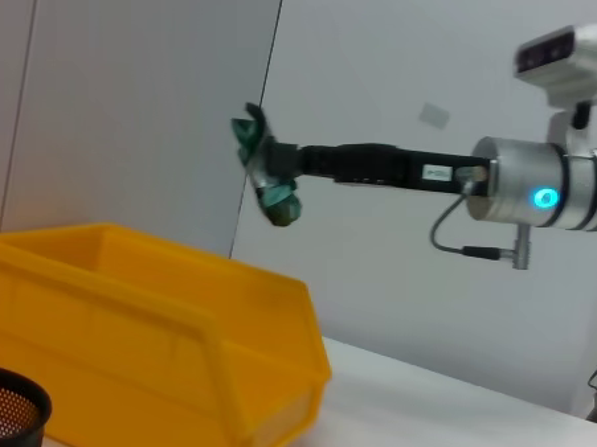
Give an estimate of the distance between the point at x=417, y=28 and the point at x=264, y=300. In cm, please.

about 38.9 cm

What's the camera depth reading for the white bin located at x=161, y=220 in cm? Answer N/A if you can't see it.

N/A

